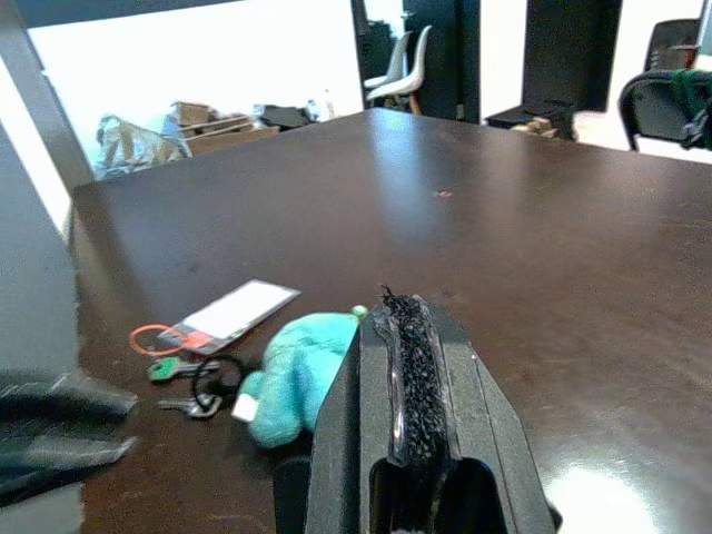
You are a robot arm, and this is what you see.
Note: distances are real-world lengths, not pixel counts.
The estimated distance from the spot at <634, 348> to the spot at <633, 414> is 5.5 cm.
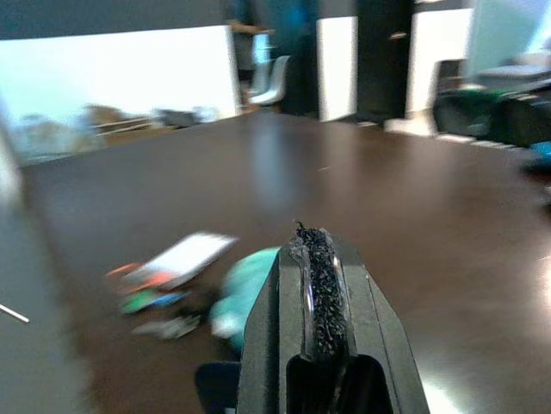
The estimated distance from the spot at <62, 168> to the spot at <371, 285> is 92.1 cm.
